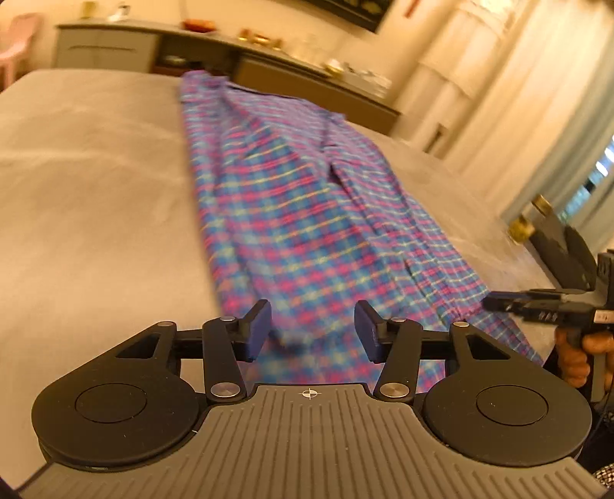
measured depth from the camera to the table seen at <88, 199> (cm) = 18.4
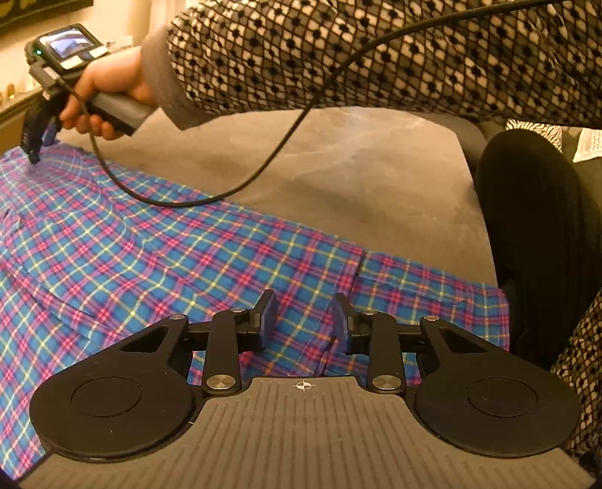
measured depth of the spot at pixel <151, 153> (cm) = 28.5
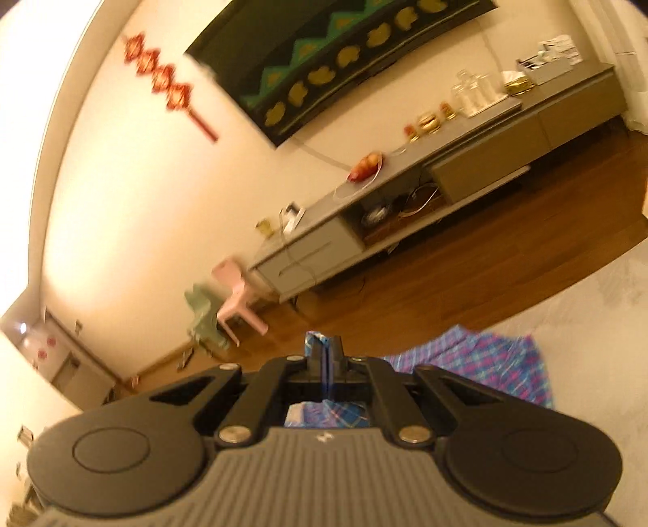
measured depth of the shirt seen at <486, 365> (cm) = 33.3
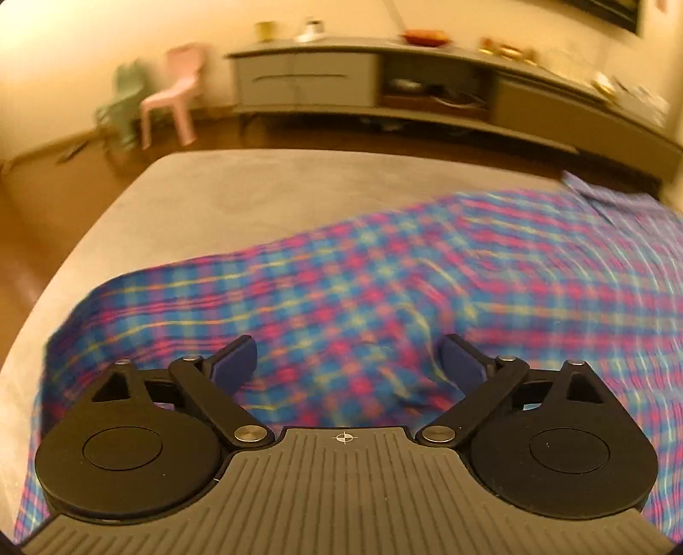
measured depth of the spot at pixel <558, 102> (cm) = 94.0
